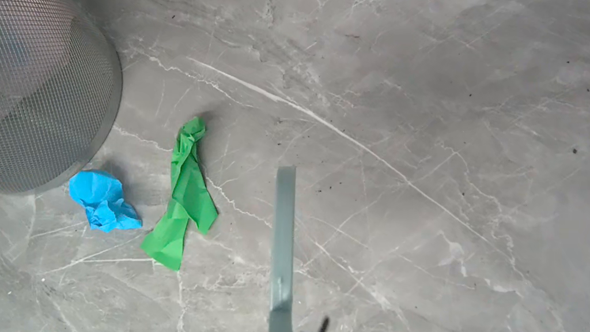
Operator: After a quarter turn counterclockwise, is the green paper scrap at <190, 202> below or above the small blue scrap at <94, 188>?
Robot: above
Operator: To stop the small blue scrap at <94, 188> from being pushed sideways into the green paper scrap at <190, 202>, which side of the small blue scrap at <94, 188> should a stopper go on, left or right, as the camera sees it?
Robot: right
